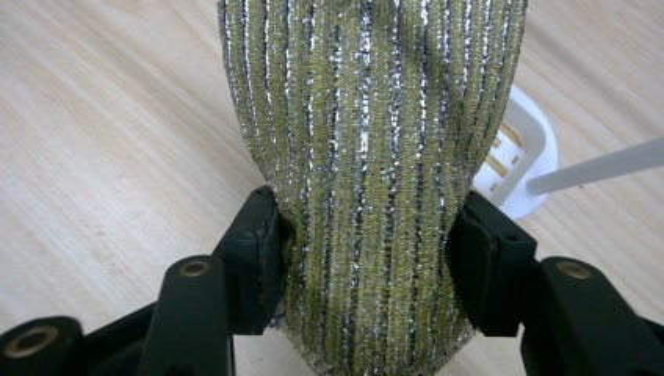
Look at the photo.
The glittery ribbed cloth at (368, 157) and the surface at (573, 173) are 0.091 m apart.
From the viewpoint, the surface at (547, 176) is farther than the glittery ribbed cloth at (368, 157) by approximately 0.059 m.
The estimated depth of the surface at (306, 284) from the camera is 0.083 m.
